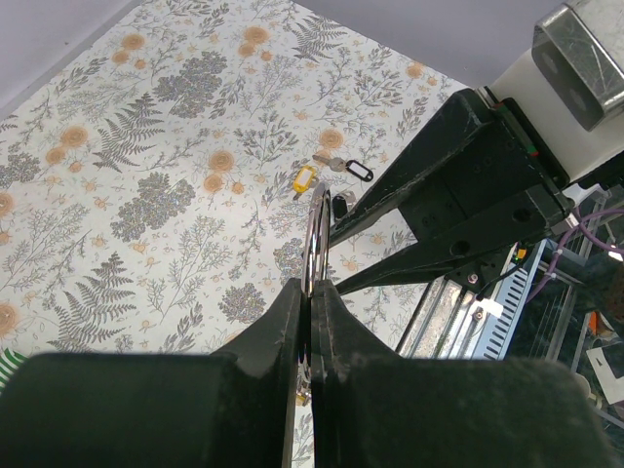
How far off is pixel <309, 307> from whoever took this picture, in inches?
I'd estimate 4.6 in.
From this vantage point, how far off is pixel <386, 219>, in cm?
58.0 cm, roughly.
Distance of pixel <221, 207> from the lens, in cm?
I'd say 56.8 cm.
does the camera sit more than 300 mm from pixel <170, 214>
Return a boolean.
True
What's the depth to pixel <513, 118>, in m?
Estimated at 0.175 m.
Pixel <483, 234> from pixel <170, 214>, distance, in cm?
roughly 48.1 cm
